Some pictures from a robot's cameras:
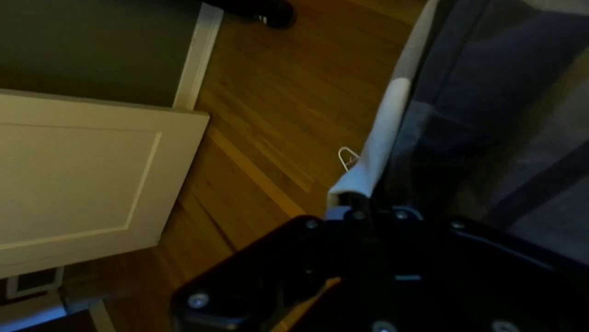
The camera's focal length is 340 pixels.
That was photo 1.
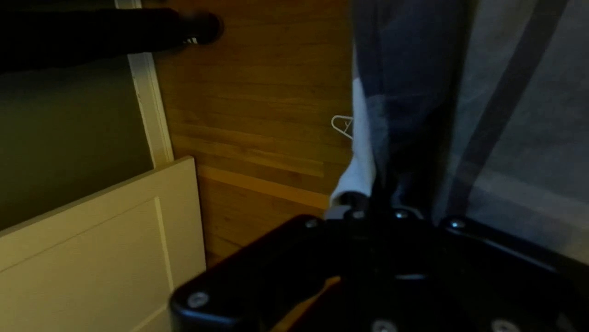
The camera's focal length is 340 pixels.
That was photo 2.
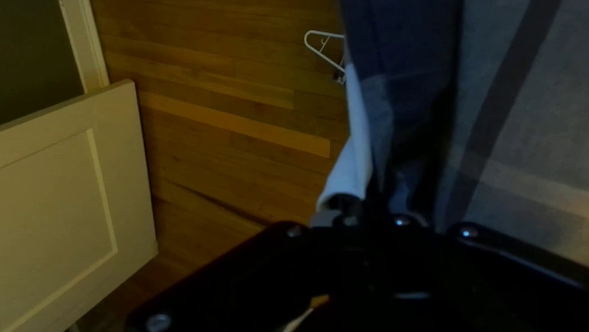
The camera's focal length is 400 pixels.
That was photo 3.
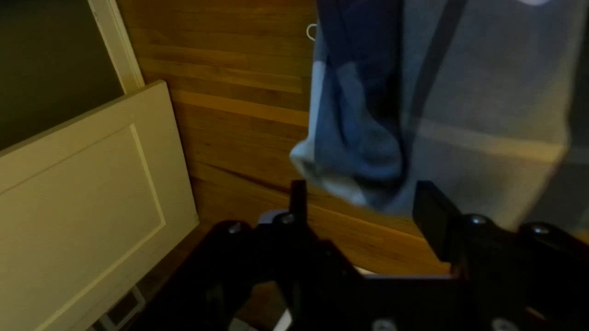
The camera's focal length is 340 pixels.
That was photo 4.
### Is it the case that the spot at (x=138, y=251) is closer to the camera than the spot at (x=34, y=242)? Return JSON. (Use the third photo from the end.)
{"answer": false}

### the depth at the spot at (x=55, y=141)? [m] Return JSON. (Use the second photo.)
{"answer_m": 1.31}

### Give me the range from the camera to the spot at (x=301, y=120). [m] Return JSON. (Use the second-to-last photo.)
{"answer_m": 1.24}

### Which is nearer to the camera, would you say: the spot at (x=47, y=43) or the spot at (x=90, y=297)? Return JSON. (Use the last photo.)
{"answer": "spot at (x=47, y=43)"}

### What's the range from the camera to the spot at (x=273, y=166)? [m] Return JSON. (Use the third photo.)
{"answer_m": 1.41}

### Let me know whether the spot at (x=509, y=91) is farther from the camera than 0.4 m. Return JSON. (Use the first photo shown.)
{"answer": false}

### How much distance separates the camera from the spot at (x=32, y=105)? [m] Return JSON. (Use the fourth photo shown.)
{"answer_m": 1.30}

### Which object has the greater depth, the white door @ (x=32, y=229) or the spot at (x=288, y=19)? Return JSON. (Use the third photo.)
{"answer": "white door @ (x=32, y=229)"}

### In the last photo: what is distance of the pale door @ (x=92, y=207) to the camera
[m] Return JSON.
{"answer_m": 1.45}

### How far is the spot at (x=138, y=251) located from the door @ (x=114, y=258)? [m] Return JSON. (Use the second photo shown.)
{"answer_m": 0.11}

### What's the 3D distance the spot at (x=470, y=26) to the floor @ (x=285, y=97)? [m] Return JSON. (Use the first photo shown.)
{"answer_m": 1.18}

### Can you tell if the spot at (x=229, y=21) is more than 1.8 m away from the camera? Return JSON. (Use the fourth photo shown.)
{"answer": false}

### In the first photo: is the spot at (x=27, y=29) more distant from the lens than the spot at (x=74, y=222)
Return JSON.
{"answer": false}

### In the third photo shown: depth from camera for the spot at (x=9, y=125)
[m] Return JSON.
{"answer_m": 1.20}

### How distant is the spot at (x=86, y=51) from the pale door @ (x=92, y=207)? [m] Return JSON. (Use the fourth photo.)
{"answer_m": 0.67}

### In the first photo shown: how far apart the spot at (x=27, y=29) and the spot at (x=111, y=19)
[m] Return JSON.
{"answer_m": 0.28}

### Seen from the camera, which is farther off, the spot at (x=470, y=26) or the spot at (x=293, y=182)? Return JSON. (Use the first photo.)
{"answer": "spot at (x=293, y=182)"}

